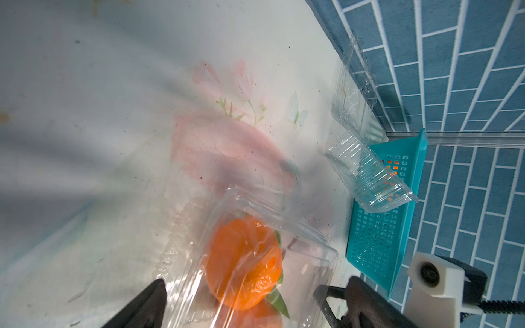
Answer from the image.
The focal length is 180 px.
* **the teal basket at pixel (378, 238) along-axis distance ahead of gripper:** 24.6cm
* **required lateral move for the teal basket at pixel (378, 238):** right
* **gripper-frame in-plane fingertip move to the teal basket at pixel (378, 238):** right: 27.5cm, down: 21.7cm
